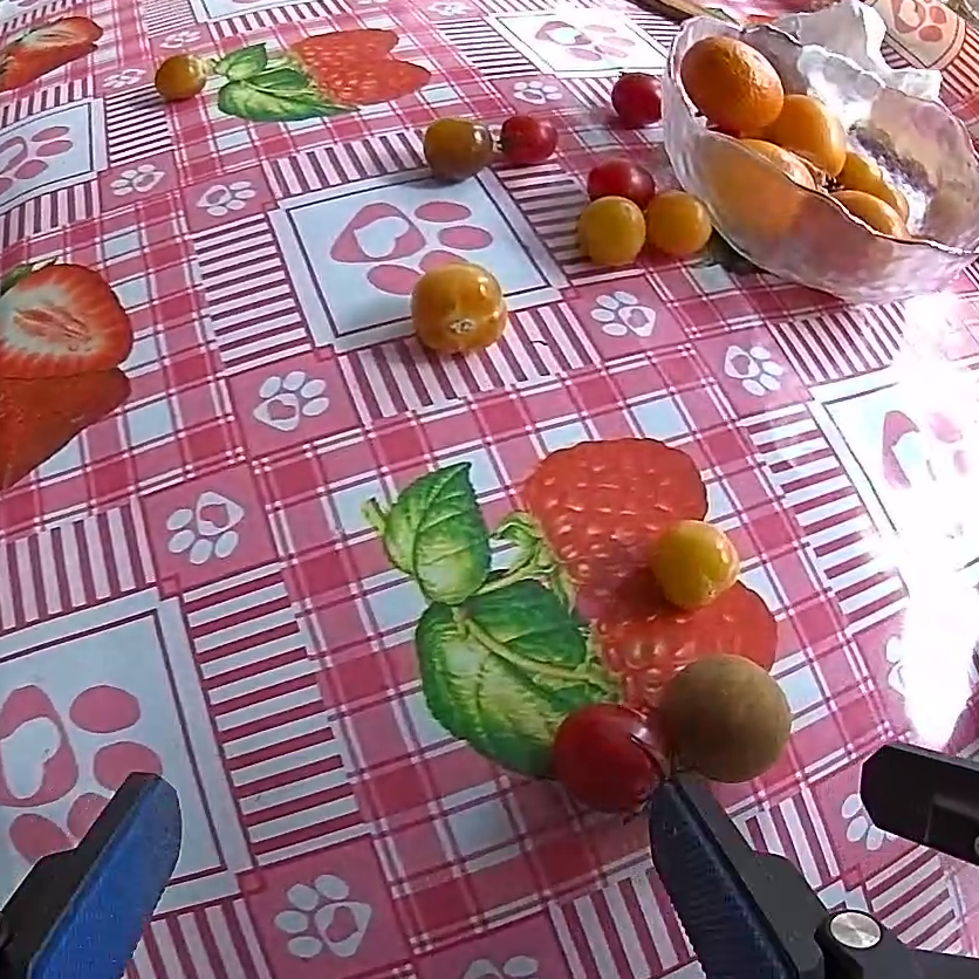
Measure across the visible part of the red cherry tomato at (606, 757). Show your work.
Actual size ≈ 2.0 cm
Edges: (575, 798), (640, 716)
Apparent size = √((640 - 575)² + (798 - 716)²) = 105 px
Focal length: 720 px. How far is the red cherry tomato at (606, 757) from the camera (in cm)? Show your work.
Depth = focal length × actual size / apparent size = 720 × 2.0 / 105 = 13.7 cm
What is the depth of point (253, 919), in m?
0.137
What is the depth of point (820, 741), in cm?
14.8
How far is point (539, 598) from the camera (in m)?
0.161
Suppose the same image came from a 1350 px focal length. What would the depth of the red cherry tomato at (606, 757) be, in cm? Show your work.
Depth = focal length × actual size / apparent size = 1350 × 2.0 / 105 = 25.7 cm
